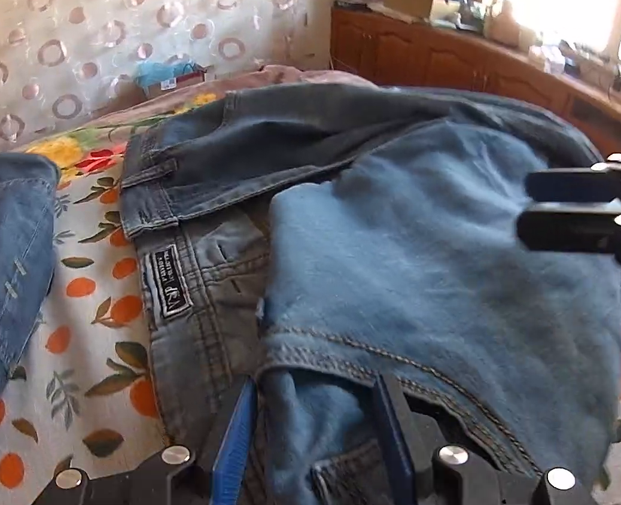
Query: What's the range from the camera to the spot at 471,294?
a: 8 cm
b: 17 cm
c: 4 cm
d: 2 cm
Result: b
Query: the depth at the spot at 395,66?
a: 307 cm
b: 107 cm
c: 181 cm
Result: c
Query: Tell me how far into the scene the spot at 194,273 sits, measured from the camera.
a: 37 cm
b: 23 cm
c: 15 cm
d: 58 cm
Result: b
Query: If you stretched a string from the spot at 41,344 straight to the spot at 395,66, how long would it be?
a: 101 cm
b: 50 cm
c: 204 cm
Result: c
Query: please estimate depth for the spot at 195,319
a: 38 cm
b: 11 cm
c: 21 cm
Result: c
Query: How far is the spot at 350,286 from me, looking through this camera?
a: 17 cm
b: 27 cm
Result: a
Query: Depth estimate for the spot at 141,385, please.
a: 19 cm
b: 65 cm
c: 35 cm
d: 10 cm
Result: a
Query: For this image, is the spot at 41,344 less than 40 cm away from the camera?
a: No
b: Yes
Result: b
